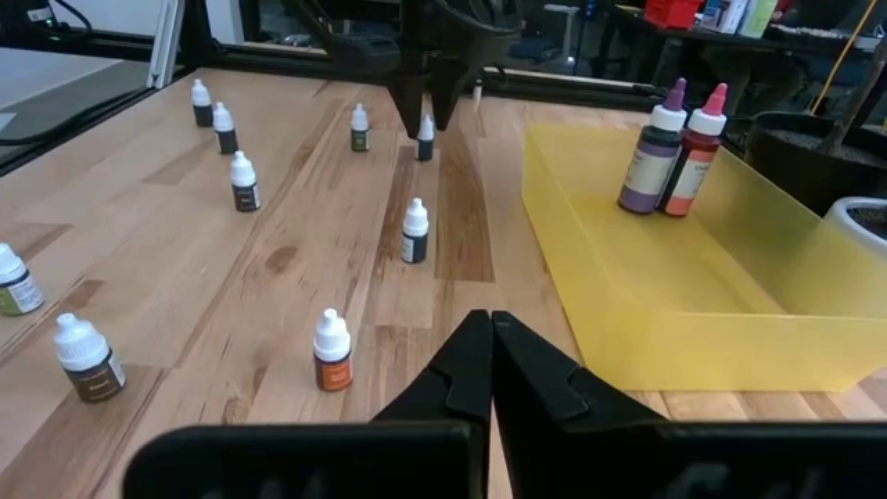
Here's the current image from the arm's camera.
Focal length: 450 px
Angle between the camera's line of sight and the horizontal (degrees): 35
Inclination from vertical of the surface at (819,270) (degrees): 2
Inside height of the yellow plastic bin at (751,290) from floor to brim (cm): 6.6
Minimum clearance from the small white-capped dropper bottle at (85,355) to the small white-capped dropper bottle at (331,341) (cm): 9.4
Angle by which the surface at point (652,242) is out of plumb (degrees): 89
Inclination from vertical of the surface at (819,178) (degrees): 2
